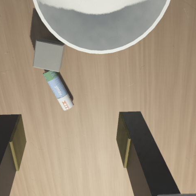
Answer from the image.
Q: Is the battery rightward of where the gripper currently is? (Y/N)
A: N.
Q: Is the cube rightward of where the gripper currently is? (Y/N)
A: N.
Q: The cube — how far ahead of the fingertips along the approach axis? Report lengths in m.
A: ~0.095 m.
